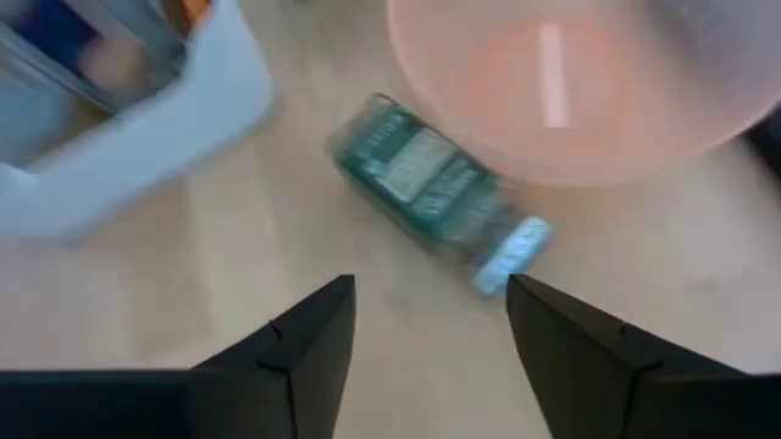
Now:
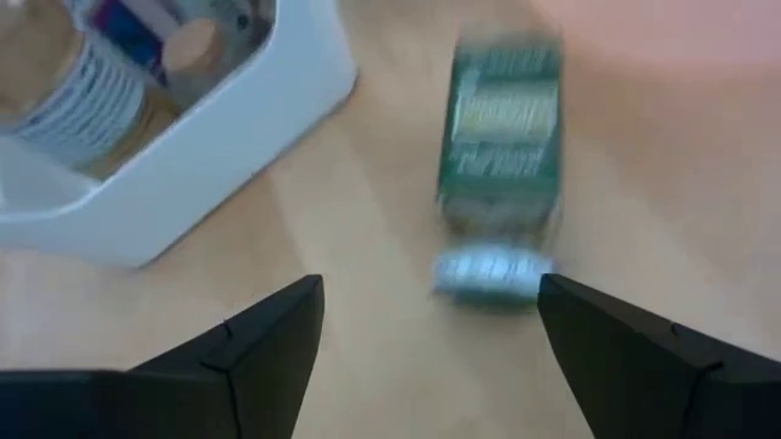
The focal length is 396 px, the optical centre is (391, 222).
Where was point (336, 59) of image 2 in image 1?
[252, 90]
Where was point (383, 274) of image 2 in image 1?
[266, 283]
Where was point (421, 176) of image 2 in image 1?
[313, 204]
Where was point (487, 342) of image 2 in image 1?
hidden
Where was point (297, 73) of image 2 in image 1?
[212, 102]
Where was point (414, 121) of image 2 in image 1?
[318, 152]
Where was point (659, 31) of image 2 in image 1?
[523, 117]
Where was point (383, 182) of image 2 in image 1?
[281, 202]
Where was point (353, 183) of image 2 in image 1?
[256, 198]
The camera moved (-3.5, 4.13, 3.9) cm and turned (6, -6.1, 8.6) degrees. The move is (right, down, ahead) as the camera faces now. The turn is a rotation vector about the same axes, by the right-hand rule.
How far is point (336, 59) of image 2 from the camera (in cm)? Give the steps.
Same point in image 1: (252, 90)
Lens distortion: small
With the camera's turn undone = (252, 90) rotated by (-6, 6.1, -8.6) degrees = (287, 156)
Disparity in y = 156 − 59 = 97 px
Pixels from centre = 156 − 222 = -66 px
Depth = (focal length × move down − pixels from centre × move ahead) / disparity = (396 × 4.13 − (-66) × 3.9) / 97 = (1635.48 − (-257.4)) / 97 = 1892.88 / 97 = 19.5 cm
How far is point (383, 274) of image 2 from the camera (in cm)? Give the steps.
Same point in image 1: (266, 283)
Lens distortion: small
With the camera's turn undone = (266, 283) rotated by (-6, 6.1, -8.6) degrees = (322, 339)
Disparity in y = 339 − 274 = 65 px
Pixels from centre = 339 − 222 = 117 px
Depth = (focal length × move down − pixels from centre × move ahead) / disparity = (396 × 4.13 − 117 × 3.9) / 65 = (1635.48 − 456.3) / 65 = 1179.18 / 65 = 18.1 cm
